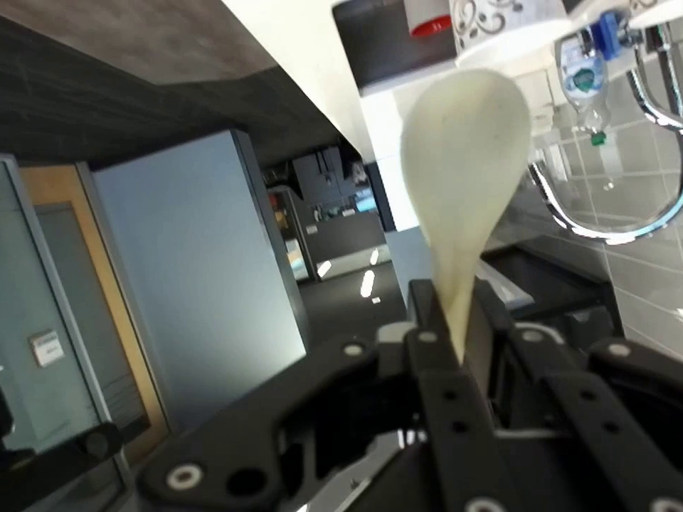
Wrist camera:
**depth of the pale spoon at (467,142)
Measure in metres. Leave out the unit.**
0.15

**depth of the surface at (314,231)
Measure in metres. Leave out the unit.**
7.12

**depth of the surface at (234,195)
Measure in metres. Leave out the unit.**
5.36

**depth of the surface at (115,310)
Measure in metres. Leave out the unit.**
5.29

